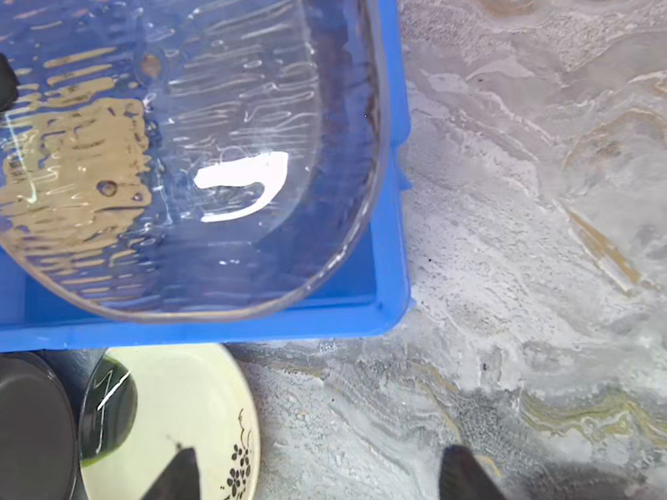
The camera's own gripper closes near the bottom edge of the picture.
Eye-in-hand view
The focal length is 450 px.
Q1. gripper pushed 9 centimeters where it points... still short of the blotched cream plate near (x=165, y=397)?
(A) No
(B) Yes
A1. B

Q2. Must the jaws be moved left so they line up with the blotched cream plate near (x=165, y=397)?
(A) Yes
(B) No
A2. A

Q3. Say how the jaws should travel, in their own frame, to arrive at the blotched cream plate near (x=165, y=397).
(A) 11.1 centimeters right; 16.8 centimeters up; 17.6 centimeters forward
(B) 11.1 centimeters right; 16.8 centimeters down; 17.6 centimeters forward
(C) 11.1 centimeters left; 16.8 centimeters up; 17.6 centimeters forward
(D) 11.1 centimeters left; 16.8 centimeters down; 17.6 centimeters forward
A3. D

